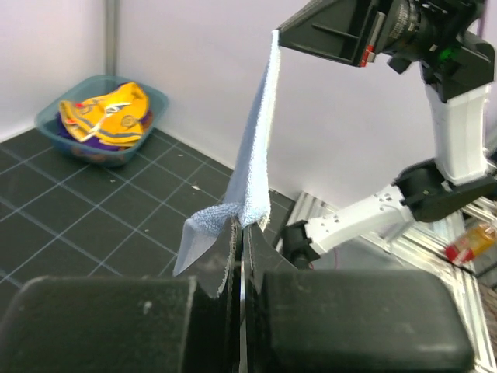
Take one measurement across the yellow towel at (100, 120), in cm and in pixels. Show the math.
Physical size ≈ 22.7 cm
Opposite edges: (68, 130), (147, 108)
Size in pixels = sqrt((147 - 68)^2 + (130 - 108)^2) = 82 px
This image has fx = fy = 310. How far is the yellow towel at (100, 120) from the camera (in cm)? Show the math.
Distance from the camera = focal length * physical size / size in pixels = 310 * 22.7 / 82 = 85.8 cm
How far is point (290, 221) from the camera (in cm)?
85.7
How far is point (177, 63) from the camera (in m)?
0.89
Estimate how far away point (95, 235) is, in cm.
64.4
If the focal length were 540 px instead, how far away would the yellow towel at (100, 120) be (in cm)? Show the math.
Distance from the camera = focal length * physical size / size in pixels = 540 * 22.7 / 82 = 149.5 cm
